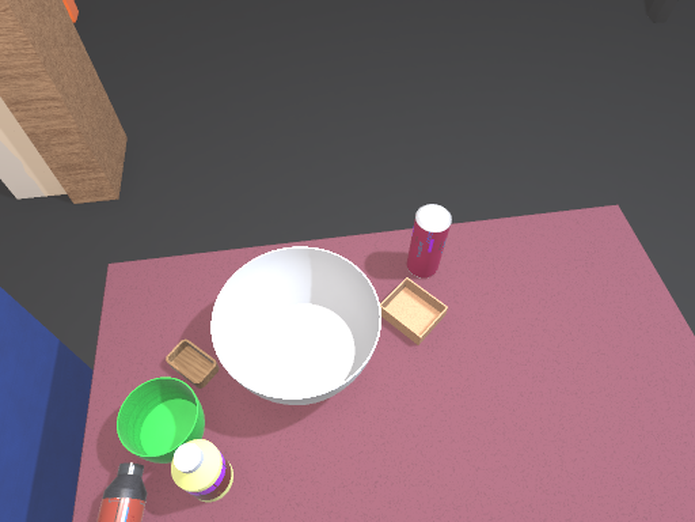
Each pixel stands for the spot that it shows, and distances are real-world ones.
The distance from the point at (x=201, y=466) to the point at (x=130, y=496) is 11.6 cm.
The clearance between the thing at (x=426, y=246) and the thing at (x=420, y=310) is 2.3 cm.
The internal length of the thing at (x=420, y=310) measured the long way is 7.7 cm.
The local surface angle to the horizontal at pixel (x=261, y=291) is 72 degrees.
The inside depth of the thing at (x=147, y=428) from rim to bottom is 6.5 cm.
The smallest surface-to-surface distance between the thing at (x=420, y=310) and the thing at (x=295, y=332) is 4.0 cm.
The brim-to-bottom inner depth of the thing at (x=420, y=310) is 2.5 cm.
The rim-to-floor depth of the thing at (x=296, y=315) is 11.0 cm.
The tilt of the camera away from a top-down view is 34 degrees.
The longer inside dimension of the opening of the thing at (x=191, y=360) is 6.2 cm.
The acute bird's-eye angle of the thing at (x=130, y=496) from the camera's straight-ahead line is 1 degree.
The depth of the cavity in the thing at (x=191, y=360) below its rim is 1.7 cm.
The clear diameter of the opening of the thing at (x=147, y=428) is 9.8 cm.
